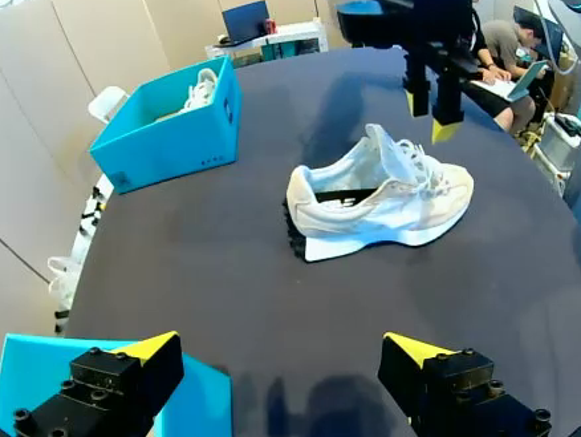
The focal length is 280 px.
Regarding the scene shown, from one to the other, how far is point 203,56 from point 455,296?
2.783 meters

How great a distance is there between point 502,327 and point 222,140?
1.835 ft

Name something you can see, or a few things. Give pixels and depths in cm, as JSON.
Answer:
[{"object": "shoe", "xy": [380, 198], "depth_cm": 31.3}]

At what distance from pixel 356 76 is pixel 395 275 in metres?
0.670

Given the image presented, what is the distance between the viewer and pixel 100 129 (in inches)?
81.65

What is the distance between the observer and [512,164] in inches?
17.16

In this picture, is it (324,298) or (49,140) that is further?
(49,140)

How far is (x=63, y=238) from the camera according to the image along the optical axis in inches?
57.08

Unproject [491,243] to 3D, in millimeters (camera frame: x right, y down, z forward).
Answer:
(302, 34, 341)

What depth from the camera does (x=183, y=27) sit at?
202.7cm

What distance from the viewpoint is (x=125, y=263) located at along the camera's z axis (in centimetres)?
43.7

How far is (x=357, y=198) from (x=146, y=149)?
41.7cm

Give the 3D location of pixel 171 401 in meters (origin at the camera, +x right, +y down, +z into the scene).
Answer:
(-0.090, 0.139, 0.166)

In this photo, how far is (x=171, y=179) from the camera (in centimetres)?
56.8

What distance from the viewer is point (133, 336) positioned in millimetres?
341

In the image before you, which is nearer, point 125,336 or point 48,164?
point 125,336

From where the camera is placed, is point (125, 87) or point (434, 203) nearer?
point (434, 203)

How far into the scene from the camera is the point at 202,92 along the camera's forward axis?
1.995 feet
